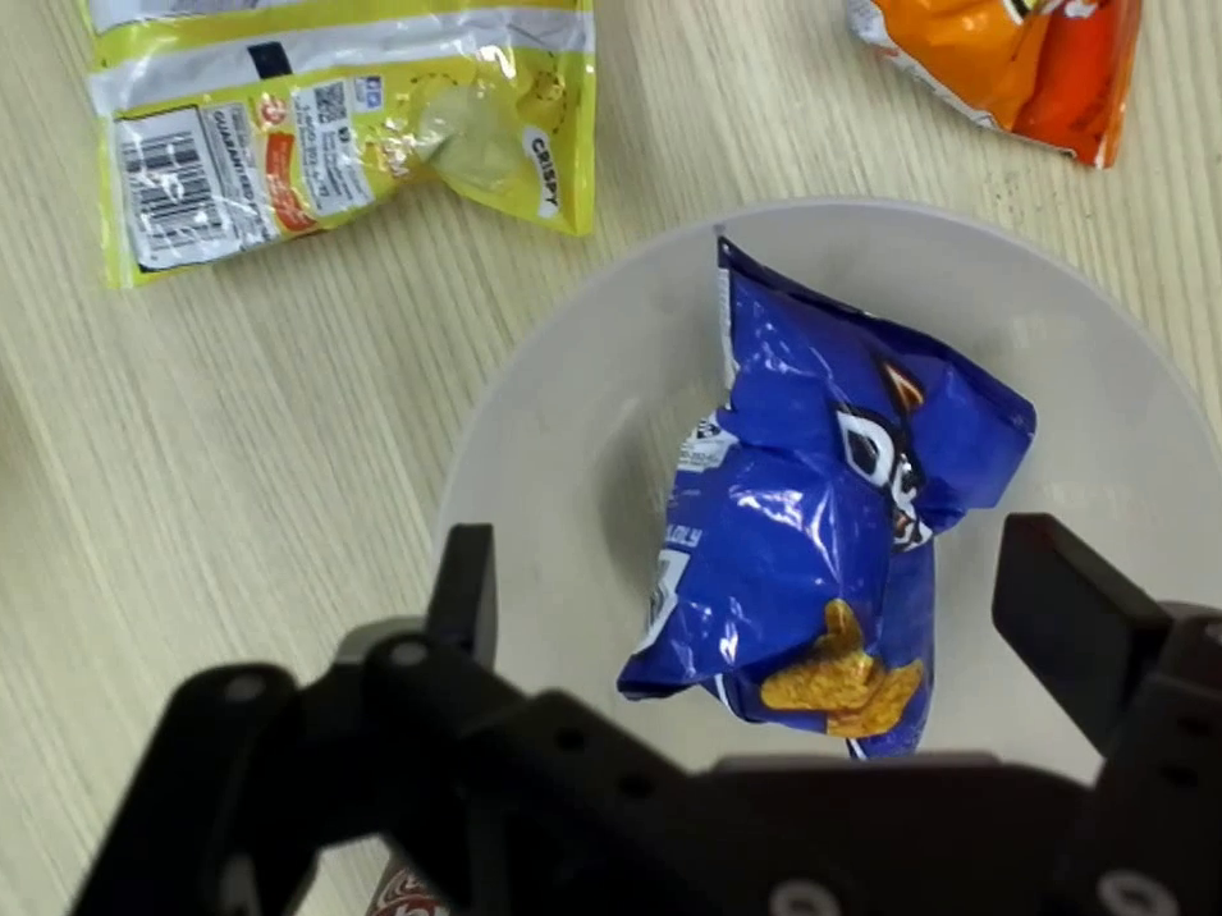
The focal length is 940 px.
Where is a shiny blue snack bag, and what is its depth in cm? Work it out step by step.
Position in the image: (805, 513)
Endpoints: (781, 726), (881, 319)
Apparent size = √((881 - 781)² + (726 - 319)²) = 419 px
True size ≈ 11.1 cm
Distance from the camera = focal length × true size / apparent size = 940 × 11.1 / 419 = 24.9 cm
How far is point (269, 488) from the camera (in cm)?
33.5
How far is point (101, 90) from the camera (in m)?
0.275
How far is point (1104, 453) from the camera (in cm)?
27.8
